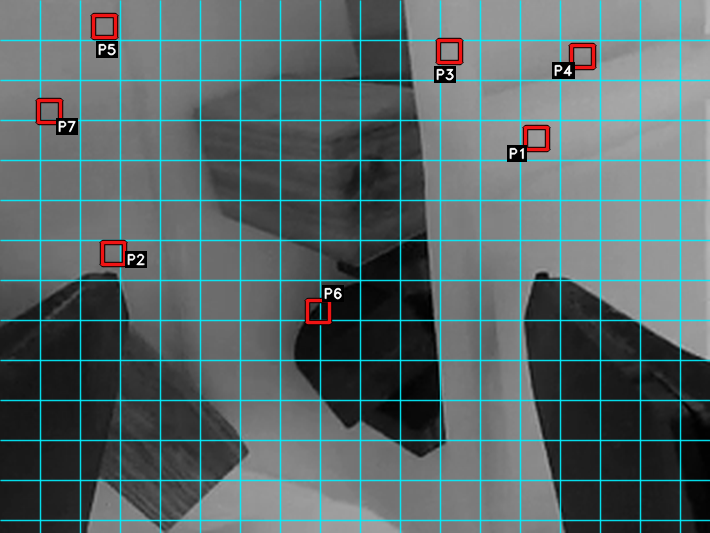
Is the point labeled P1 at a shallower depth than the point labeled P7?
yes
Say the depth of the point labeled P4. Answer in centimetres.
16.3
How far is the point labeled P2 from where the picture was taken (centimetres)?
23.1
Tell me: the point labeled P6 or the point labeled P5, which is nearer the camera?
point labeled P5
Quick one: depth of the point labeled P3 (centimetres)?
13.8
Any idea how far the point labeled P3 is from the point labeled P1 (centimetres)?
2.2
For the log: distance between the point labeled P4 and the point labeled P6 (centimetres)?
12.6
